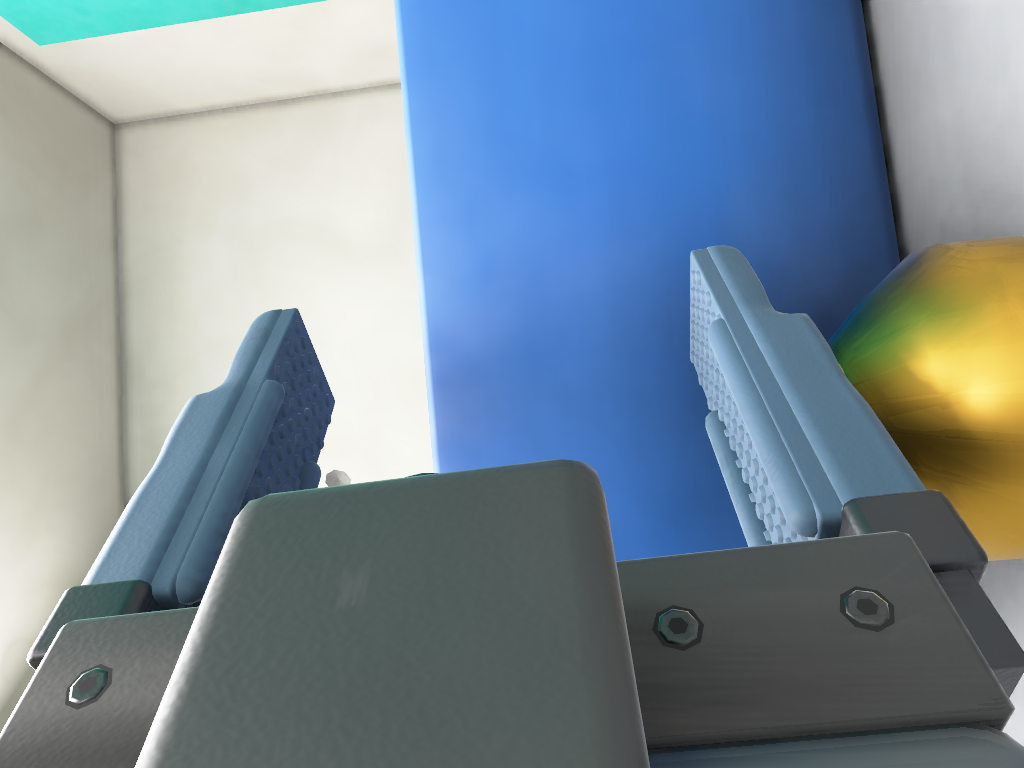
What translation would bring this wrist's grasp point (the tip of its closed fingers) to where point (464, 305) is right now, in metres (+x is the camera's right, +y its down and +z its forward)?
(-0.009, -0.008, 0.015)

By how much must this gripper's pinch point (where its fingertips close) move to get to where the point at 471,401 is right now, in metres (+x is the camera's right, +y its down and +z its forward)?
(-0.007, 0.017, 0.013)

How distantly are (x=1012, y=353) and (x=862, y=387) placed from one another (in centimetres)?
2.2

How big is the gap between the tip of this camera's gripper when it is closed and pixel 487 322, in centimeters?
1.5

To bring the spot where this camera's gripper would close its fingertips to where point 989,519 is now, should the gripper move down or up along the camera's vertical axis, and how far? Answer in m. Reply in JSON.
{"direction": "down", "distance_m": 0.034}

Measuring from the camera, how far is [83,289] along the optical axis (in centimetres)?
208.3

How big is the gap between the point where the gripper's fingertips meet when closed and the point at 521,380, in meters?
0.017

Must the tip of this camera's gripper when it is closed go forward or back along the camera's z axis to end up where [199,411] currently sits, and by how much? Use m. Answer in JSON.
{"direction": "back", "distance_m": 0.033}

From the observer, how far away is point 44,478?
1857 millimetres

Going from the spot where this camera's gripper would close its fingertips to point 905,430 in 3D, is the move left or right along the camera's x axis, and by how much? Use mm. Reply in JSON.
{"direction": "right", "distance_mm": 69}

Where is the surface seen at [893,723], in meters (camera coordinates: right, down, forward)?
(0.032, 0.028, 0.057)

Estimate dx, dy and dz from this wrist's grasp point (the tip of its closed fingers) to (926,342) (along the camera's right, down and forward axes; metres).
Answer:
(0.072, 0.005, -0.044)

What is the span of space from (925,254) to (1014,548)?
0.053 m

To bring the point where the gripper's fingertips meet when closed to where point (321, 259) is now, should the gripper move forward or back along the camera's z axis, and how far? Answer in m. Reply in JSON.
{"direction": "forward", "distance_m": 2.031}

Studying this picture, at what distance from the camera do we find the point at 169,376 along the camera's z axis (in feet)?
7.211

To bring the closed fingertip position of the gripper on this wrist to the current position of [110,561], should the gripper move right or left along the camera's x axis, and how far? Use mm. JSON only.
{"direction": "left", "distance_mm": 55}

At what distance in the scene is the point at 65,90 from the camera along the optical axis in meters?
2.094

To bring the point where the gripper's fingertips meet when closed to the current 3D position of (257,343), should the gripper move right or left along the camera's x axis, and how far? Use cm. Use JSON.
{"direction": "left", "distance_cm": 5.0}

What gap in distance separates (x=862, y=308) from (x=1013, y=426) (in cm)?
3.6

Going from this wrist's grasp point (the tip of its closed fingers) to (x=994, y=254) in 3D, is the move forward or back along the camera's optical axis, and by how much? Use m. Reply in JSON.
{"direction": "back", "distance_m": 0.042}
